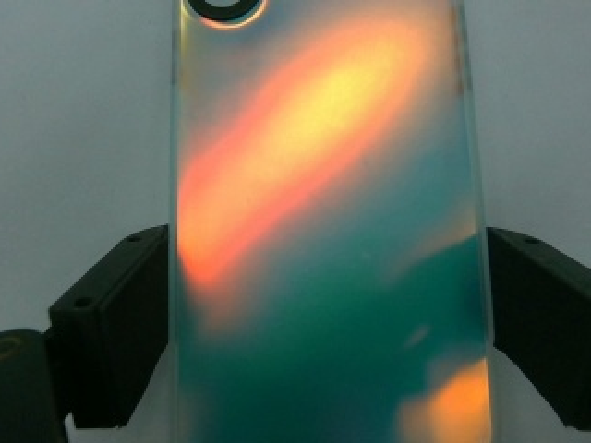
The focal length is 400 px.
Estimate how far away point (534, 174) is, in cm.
9.3
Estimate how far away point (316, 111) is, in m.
0.090
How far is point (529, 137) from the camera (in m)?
0.094
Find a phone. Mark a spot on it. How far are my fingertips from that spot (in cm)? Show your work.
Where the fingertips would meet: pixel (330, 244), depth ~ 11.2 cm
Phone: pixel (329, 312), depth ~ 8.4 cm
Ahead = object depth - fingertip depth = 8.4 - 11.2 = -2.8 cm
Right of the fingertips ~ -0.3 cm
Down from the fingertips ~ 1.3 cm
Straight-line distance = sqrt(ahead**2 + right**2 + down**2) = sqrt((-2.8)**2 + (-0.3)**2 + 1.3**2) = 3.1 cm
